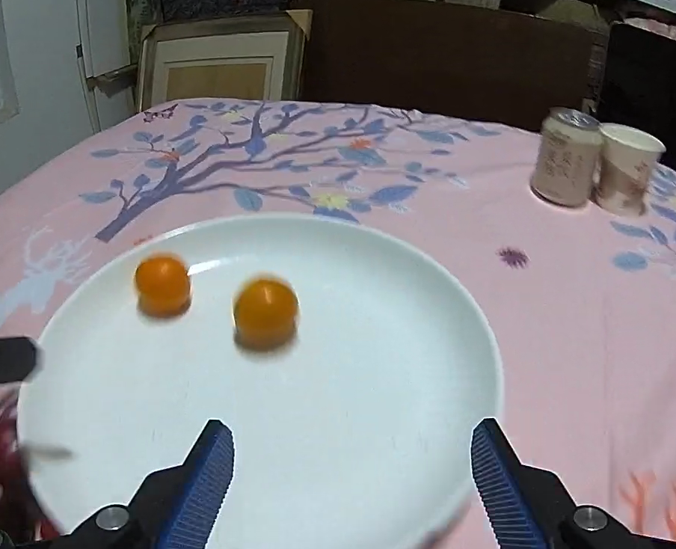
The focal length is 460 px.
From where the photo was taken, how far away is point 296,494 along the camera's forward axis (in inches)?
7.47

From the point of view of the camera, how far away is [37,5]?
1.030m

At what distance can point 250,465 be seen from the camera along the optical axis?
20.2 cm

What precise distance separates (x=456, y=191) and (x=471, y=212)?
1.60 inches

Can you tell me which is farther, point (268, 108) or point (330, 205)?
point (268, 108)

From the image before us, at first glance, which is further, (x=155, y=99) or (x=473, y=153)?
(x=155, y=99)

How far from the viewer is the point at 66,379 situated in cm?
22.4

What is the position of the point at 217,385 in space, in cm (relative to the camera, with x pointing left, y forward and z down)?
(6.6, 24.1, 6.0)

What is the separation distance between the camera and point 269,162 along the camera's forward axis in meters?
0.500

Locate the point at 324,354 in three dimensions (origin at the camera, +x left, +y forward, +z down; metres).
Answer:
(0.008, 0.261, 0.045)

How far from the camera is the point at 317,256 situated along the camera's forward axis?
31.7 centimetres

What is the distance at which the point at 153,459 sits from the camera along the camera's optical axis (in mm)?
200

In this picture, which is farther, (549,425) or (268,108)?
(268,108)

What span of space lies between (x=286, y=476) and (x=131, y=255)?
0.601 ft

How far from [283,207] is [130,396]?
0.766ft

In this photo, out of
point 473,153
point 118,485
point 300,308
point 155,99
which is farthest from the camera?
point 155,99

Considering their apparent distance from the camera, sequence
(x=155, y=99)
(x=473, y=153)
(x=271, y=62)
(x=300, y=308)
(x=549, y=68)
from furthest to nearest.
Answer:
(x=155, y=99) > (x=271, y=62) > (x=549, y=68) > (x=473, y=153) > (x=300, y=308)

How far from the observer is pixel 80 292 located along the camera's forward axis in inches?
10.24

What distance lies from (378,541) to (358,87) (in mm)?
1333

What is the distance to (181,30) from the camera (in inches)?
54.30

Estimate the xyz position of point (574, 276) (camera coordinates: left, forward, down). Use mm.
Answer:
(-188, 333, -1)

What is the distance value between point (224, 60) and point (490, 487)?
1508 mm

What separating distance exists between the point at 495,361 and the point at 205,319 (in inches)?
6.91
